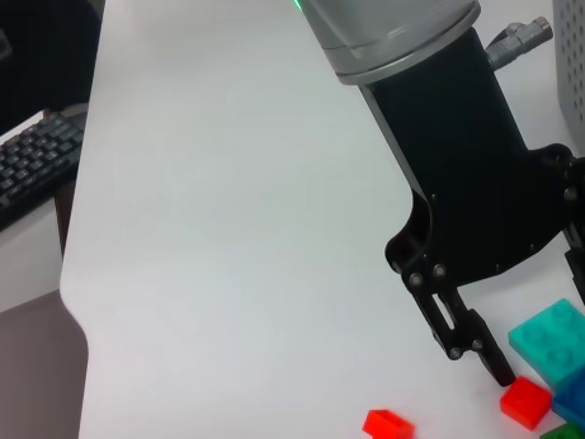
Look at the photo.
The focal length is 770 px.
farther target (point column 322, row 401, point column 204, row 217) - Point column 204, row 217
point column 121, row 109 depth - 0.574 meters
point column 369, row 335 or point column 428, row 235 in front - Point column 428, row 235
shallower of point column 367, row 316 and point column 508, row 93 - Point column 367, row 316
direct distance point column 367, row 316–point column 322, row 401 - 0.050 meters
